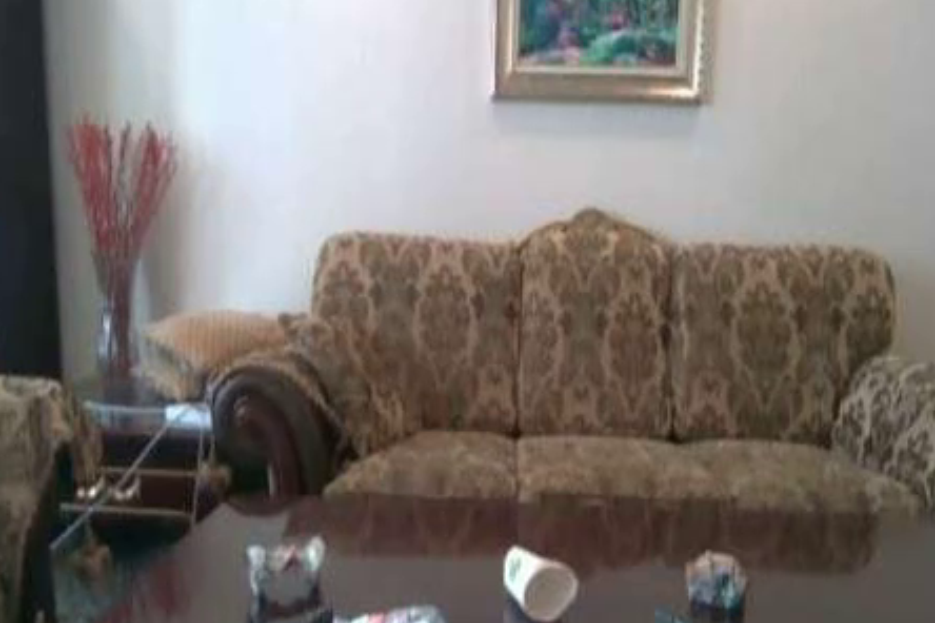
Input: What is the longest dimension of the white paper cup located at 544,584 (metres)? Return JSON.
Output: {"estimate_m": 0.100}
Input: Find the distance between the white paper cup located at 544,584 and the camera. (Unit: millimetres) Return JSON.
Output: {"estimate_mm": 951}
